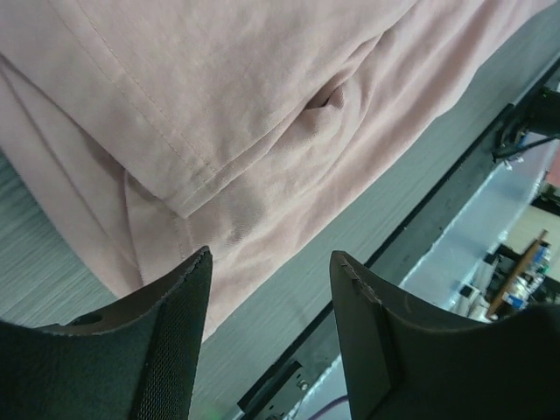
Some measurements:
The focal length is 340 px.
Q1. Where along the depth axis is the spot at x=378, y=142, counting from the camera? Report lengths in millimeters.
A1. 254 mm

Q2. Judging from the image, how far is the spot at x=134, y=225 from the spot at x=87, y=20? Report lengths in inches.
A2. 3.1 in

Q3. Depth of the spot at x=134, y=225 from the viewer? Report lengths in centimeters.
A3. 15.1 cm

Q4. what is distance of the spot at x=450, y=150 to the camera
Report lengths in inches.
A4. 15.4 in

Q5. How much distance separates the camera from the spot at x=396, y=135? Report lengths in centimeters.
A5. 25.8 cm

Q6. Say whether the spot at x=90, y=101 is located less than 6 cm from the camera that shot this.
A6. no

